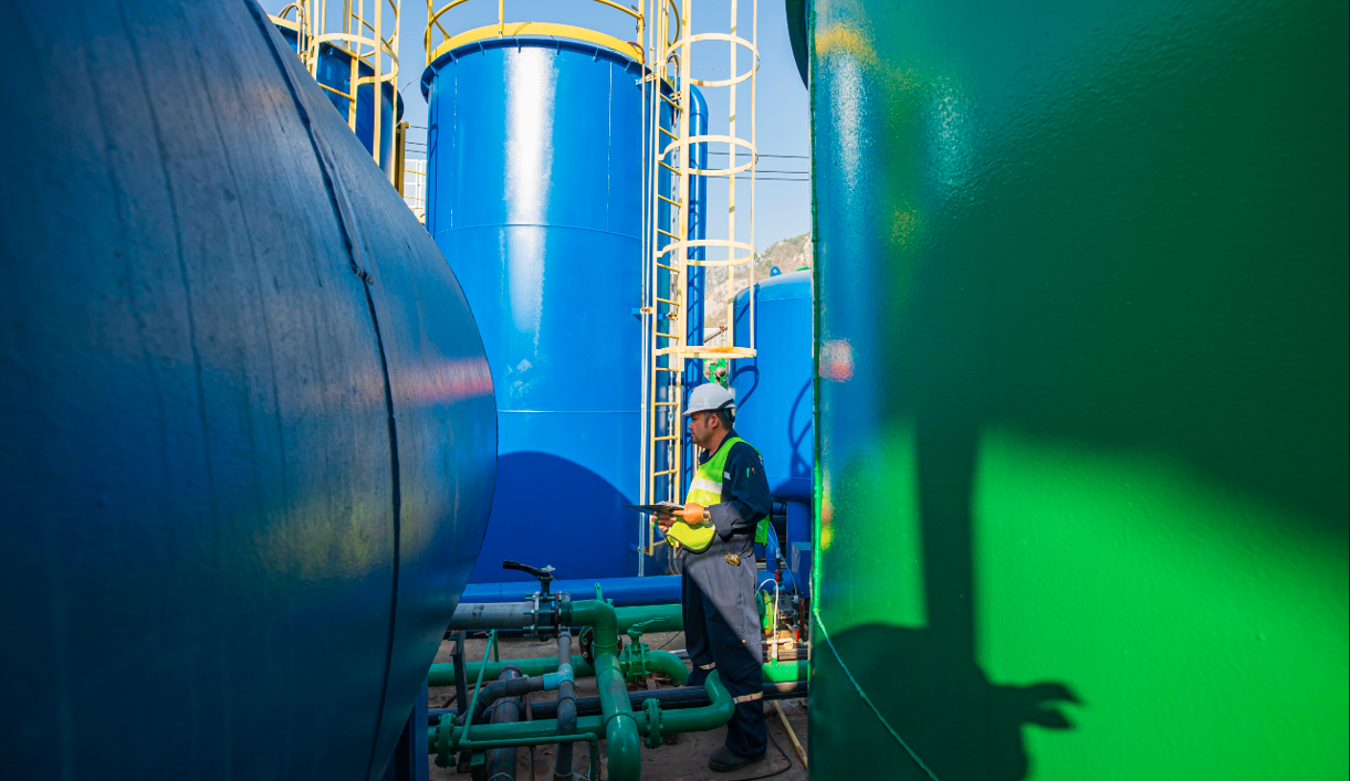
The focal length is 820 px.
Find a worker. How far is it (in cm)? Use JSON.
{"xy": [722, 569], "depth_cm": 374.7}
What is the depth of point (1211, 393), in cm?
143.7
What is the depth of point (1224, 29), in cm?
143.2
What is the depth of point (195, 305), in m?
1.278
